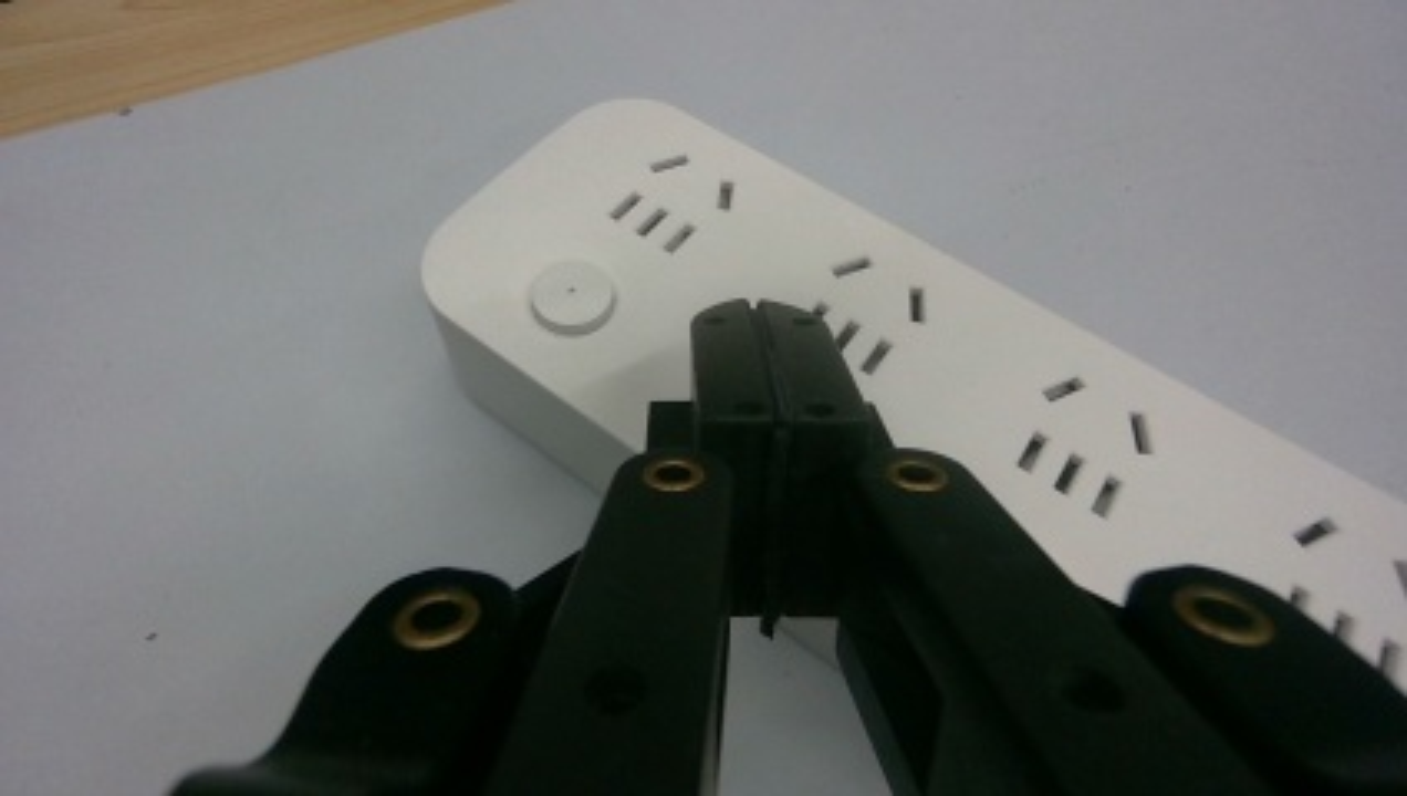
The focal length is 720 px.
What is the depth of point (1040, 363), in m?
0.13
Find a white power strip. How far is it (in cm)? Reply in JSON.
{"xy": [642, 223], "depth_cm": 13.6}
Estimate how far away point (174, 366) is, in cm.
15.5
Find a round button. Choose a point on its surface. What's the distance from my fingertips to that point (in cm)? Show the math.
Where the fingertips would meet: at (768, 411), depth ≈ 11.2 cm
Round button: at (572, 290), depth ≈ 12.6 cm
Forward = object depth − fingertip depth = 12.6 − 11.2 = 1.4 cm
Right of the fingertips ≈ -3.3 cm
Down from the fingertips ≈ -2.1 cm
Distance = √(forward² + right² + down²) = √(1.4² + (-3.3)² + (-2.1)²) = 4.2 cm
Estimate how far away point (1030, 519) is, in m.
0.12
